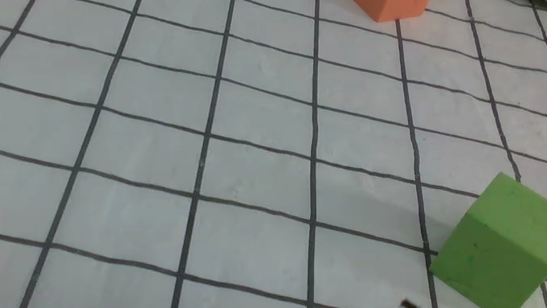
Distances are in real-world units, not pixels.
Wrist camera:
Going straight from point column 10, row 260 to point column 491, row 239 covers 16.7 cm.
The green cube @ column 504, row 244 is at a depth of 26.0 cm.
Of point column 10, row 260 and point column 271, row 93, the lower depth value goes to point column 10, row 260.
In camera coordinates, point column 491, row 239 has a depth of 26.2 cm.
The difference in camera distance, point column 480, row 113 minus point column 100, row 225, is 12.3 cm.
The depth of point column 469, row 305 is 28.0 cm.
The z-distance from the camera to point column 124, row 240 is 25.9 cm.
